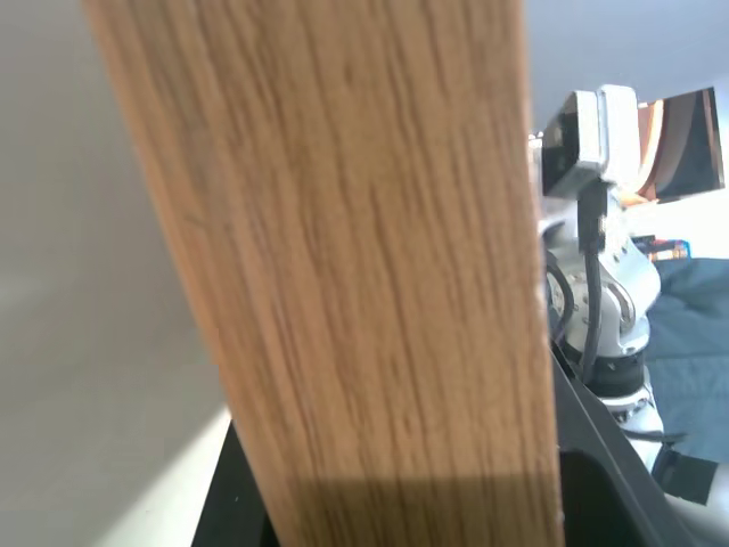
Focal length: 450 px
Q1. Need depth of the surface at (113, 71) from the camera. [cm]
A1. Looks like 4.3 centimetres.

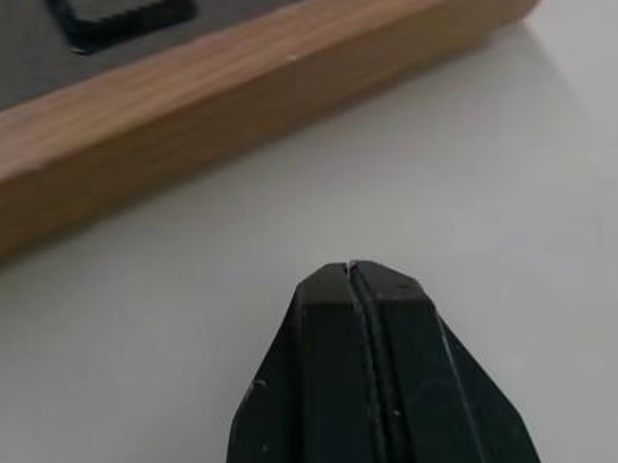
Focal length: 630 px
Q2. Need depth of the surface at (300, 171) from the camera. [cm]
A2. Looks like 12.4 centimetres.

